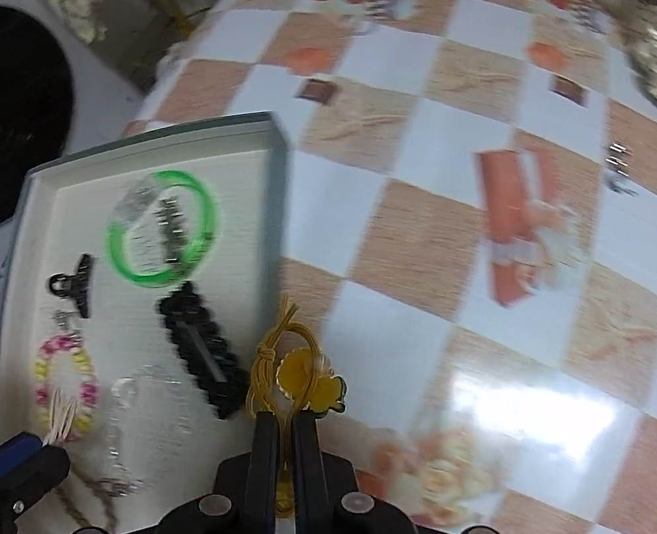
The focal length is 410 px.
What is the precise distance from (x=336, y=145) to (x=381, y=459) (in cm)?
18.5

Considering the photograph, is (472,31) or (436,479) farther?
(472,31)

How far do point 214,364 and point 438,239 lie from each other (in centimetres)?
14.2

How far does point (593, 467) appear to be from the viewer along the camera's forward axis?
6.61 inches

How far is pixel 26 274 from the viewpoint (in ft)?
0.835

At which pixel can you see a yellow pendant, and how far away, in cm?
(302, 377), 12.6 cm

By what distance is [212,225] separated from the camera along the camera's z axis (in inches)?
9.44

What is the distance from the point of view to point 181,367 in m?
0.222

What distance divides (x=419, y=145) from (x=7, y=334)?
0.317m

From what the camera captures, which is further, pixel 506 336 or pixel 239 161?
pixel 239 161

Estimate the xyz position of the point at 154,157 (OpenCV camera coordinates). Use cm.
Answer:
(-11.8, -8.0, 26.1)

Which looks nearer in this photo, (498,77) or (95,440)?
(95,440)

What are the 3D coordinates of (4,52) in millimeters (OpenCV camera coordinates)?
(-621, -473, 546)

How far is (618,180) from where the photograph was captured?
0.688ft

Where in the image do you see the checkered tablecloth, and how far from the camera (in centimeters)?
(491, 334), 20.1 centimeters

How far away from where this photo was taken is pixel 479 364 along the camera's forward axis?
0.651 ft

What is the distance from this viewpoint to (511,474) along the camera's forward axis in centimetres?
17.7

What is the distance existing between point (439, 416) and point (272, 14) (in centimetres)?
32.7

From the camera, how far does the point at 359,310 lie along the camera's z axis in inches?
8.61
